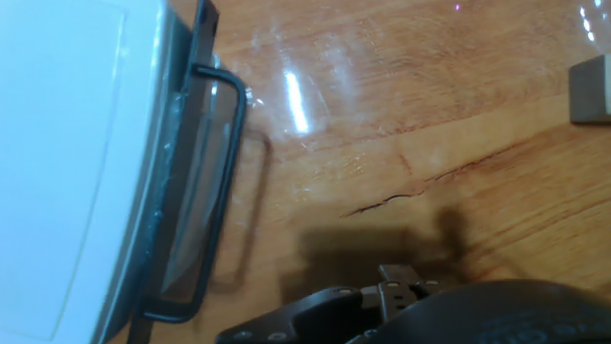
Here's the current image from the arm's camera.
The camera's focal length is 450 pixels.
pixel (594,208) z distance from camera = 15.7 inches.
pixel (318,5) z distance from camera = 15.4 inches.
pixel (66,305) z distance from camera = 7.7 inches.
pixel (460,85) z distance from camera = 15.6 inches.
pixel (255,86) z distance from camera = 15.5 inches.
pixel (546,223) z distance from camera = 15.7 inches.
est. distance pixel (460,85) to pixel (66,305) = 13.2 inches.
